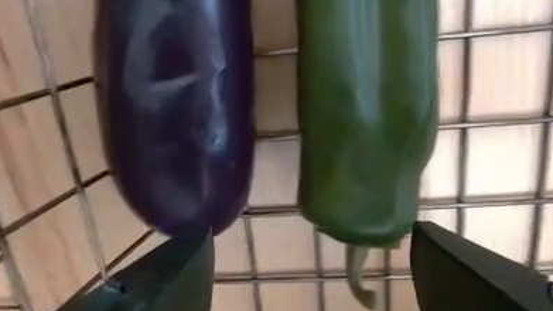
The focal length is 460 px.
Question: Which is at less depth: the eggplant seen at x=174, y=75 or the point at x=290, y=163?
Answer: Pretty sure it's the eggplant seen at x=174, y=75.

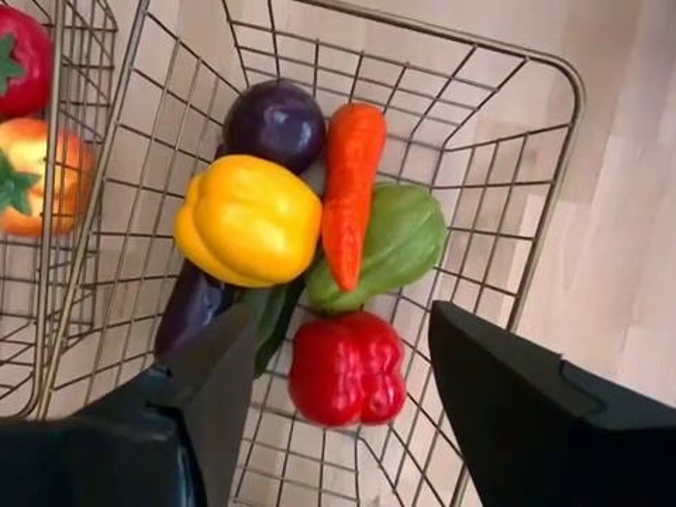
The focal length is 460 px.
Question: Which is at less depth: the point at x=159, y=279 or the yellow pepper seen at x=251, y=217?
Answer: Pretty sure it's the yellow pepper seen at x=251, y=217.

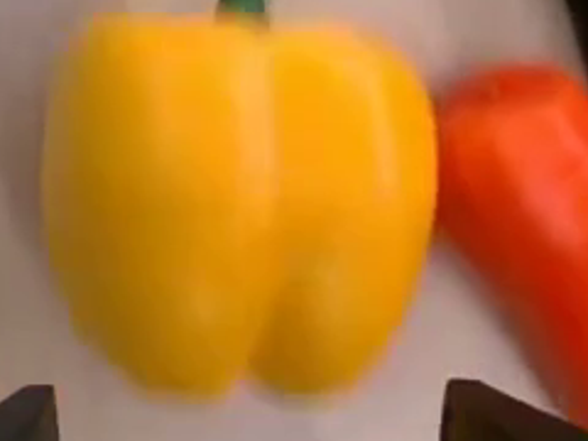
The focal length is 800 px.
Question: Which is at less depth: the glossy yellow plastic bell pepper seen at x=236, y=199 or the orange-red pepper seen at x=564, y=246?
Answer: Pretty sure it's the glossy yellow plastic bell pepper.

